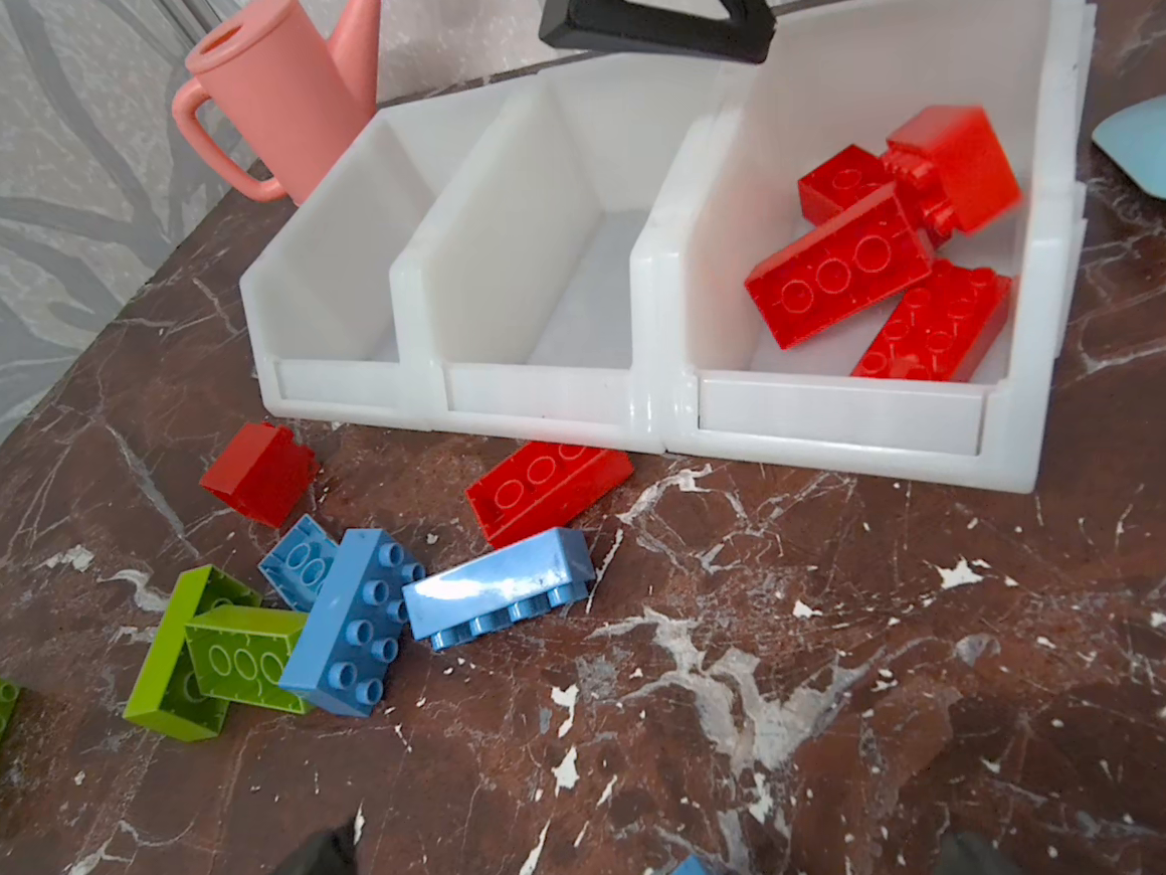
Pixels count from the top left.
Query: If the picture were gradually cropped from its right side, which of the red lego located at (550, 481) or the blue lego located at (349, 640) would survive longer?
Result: the blue lego
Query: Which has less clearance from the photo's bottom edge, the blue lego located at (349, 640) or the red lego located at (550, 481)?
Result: the blue lego
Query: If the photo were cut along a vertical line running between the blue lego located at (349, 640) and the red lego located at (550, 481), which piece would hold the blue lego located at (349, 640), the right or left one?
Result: left
